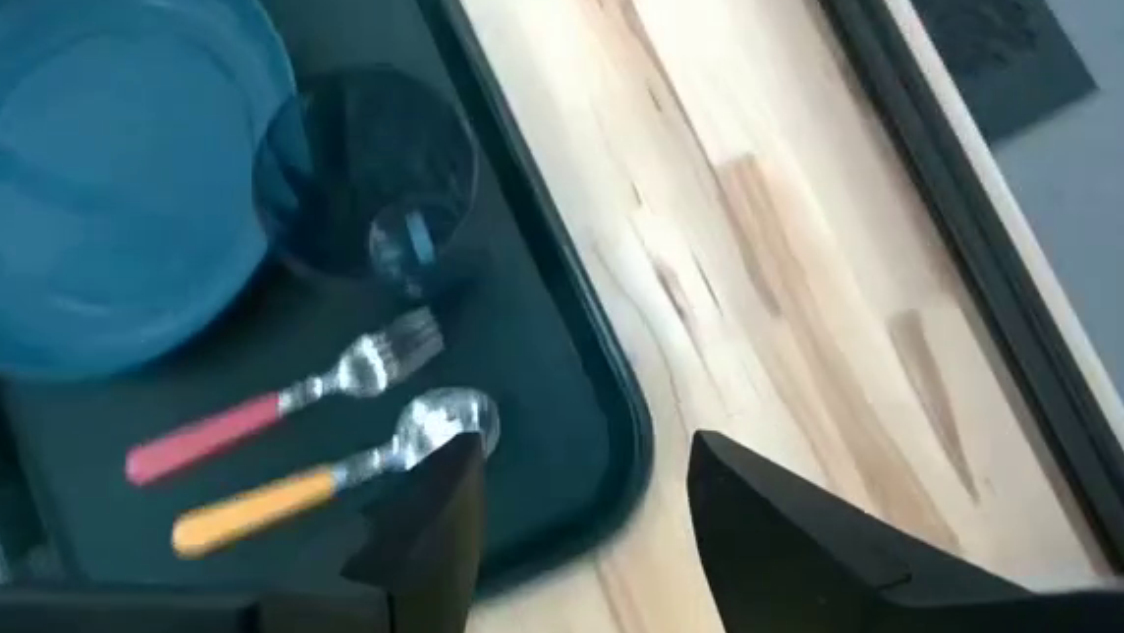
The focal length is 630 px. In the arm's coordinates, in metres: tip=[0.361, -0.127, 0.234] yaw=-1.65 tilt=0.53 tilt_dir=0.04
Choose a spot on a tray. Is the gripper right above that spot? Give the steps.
Tray: at (40, 437)
Spot straight below the gripper: (577, 456)
Offset right in the picture ≈ -0.311 m
Offset up in the picture ≈ 0.010 m
Picture right, in the arm's axes = (cos(yaw), sin(yaw)) = (cos(-1.65), sin(-1.65)) = (-0.079, -0.997)
Picture up, in the arm's axes = (-sin(yaw), cos(yaw)) = (0.997, -0.079)
Move = offset right × picture right + offset up × picture up = -0.311 × (-0.079, -0.997) + 0.010 × (0.997, -0.079) = (0.035, 0.309) m
Target = tip + move = (0.361, -0.127) + (0.035, 0.309) = (0.396, 0.182) m
Distance to move = √(0.035² + 0.309²) = 0.311 m
Lined up (within 0.02 m)? 0.311 ≥ 0.02, so no
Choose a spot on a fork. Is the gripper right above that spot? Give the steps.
Fork: at (386, 356)
Spot straight below the gripper: (577, 456)
Offset right in the picture ≈ -0.107 m
Offset up in the picture ≈ 0.056 m
Picture right, in the arm's axes = (cos(yaw), sin(yaw)) = (cos(-1.65), sin(-1.65)) = (-0.079, -0.997)
Picture up, in the arm's axes = (-sin(yaw), cos(yaw)) = (0.997, -0.079)
Move = offset right × picture right + offset up × picture up = -0.107 × (-0.079, -0.997) + 0.056 × (0.997, -0.079) = (0.064, 0.102) m
Target = tip + move = (0.361, -0.127) + (0.064, 0.102) = (0.425, -0.025) m
Distance to move = √(0.064² + 0.102²) = 0.120 m
Lined up (within 0.02 m)? 0.120 ≥ 0.02, so no
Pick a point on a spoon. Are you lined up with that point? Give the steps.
Spoon: at (447, 413)
Spot straight below the gripper: (577, 456)
Offset right in the picture ≈ -0.070 m
Offset up in the picture ≈ 0.024 m
Picture right, in the arm's axes = (cos(yaw), sin(yaw)) = (cos(-1.65), sin(-1.65)) = (-0.079, -0.997)
Picture up, in the arm's axes = (-sin(yaw), cos(yaw)) = (0.997, -0.079)
Move = offset right × picture right + offset up × picture up = -0.070 × (-0.079, -0.997) + 0.024 × (0.997, -0.079) = (0.029, 0.068) m
Target = tip + move = (0.361, -0.127) + (0.029, 0.068) = (0.390, -0.059) m
Distance to move = √(0.029² + 0.068²) = 0.074 m
Lined up (within 0.02 m)? 0.074 ≥ 0.02, so no
